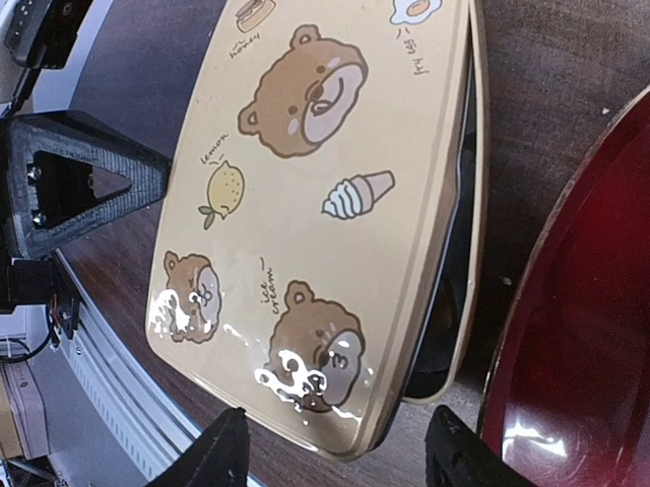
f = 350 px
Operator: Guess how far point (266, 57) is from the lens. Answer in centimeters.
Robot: I'd estimate 12.6cm.
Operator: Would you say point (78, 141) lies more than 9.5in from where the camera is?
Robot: no
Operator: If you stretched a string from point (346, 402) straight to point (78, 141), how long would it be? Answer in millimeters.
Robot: I get 144mm.
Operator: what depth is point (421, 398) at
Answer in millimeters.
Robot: 102mm.
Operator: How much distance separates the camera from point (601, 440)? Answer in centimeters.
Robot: It's roughly 10.0cm from the lens.
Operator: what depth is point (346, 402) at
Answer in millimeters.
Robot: The depth is 96mm.
